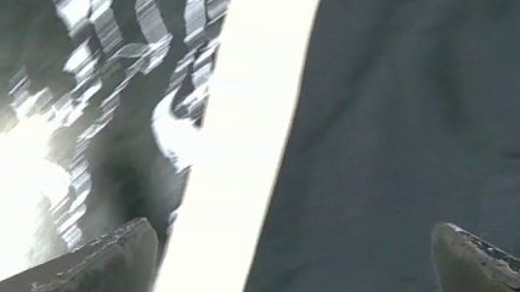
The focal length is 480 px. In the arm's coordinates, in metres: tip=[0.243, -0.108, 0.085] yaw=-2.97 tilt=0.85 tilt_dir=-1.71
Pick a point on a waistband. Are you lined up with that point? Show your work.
Waistband: pixel (241, 180)
Going straight down, the gripper lands at: (243, 202)
Error right in the image ≈ 0.000 m
Error up in the image ≈ 0.010 m
Image right, in the arm's axes = (cos(yaw), sin(yaw)) = (cos(-2.97), sin(-2.97)) = (-0.985, -0.171)
Image up, in the arm's axes = (-sin(yaw), cos(yaw)) = (0.171, -0.985)
Move = error right · image right + error up · image up = 0.000 · (-0.985, -0.171) + 0.010 · (0.171, -0.985) = (0.002, -0.010) m
Target = tip + move = (0.243, -0.108) + (0.002, -0.010) = (0.245, -0.118) m
Length of the move = √(0.002² + (-0.010)²) = 0.010 m
Lined up (within 0.02 m)? 0.010 < 0.02, so yes
